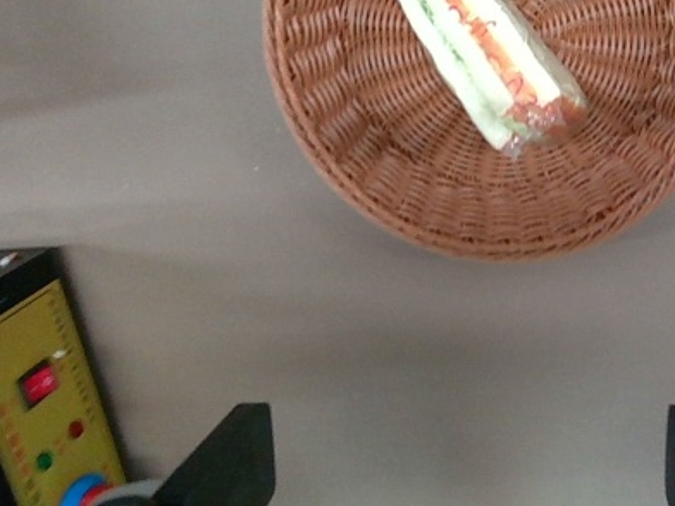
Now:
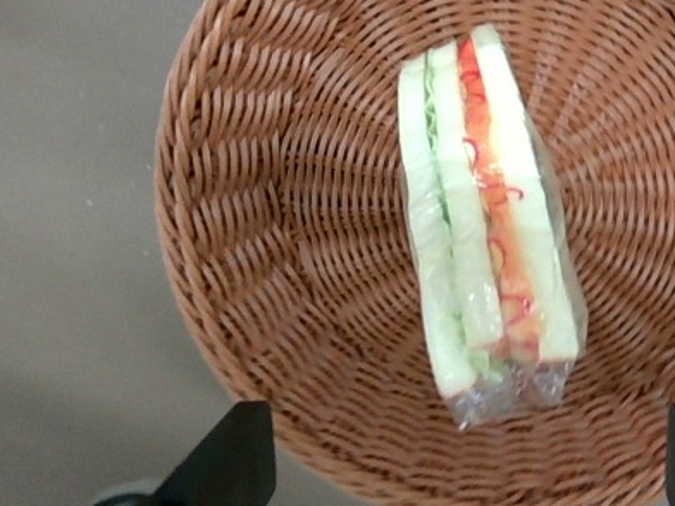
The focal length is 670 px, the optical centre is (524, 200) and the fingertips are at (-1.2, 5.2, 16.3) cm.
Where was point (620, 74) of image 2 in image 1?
out of view
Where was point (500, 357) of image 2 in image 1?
[520, 115]
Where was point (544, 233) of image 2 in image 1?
[516, 38]
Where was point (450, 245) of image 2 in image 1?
[466, 71]
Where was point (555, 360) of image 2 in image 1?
[550, 102]
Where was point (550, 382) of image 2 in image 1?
[554, 117]
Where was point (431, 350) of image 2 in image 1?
[481, 129]
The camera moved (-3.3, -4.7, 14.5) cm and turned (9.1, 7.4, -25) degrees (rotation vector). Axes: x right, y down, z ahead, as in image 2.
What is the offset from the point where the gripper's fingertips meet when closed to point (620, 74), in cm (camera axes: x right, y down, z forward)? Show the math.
Match in image 1: out of view, so can't triangulate
Estimated depth ≈ 30.6 cm
Right of the camera = (x − centre x) × depth ÷ focal length = (620 − 524) × 30.6 ÷ 670 = 4.4 cm
Down from the camera = (y − centre y) × depth ÷ focal length = (74 − 200) × 30.6 ÷ 670 = -5.8 cm
Offset = (right, down, depth) − fingertips = (4.4, -5.8, 30.6) − (-1.2, 5.2, 16.3) = (5.6, -11.0, 14.3) cm
Between the fingers? no
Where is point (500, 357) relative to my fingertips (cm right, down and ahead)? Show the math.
Match in image 1: (520, 115)
Lens distortion: small
Corrected for the turn = (520, 115) rotated by (-9.1, -7.4, 25) degrees = (449, 206)
Parallax in y = 206 − 357 = -151 px
Pixels from centre = 206 − 200 = 6 px
Depth = (focal length × move down − pixels from centre × move ahead) ÷ parallax = (670 × (-4.7) − 6 × 14.5) ÷ (-151) = (-3149 − 87) ÷ (-151) = -3236 ÷ (-151) = 21.4 cm
Right of the camera = (x − centre x) × depth ÷ focal length = (500 − 524) × 21.4 ÷ 670 = -0.8 cm
Down from the camera = (y − centre y) × depth ÷ focal length = (357 − 200) × 21.4 ÷ 670 = 5.0 cm
Offset = (right, down, depth) − fingertips = (-0.8, 5.0, 21.4) − (-1.2, 5.2, 16.3) = (0.4, -0.2, 5.1) cm
Between the fingers? no
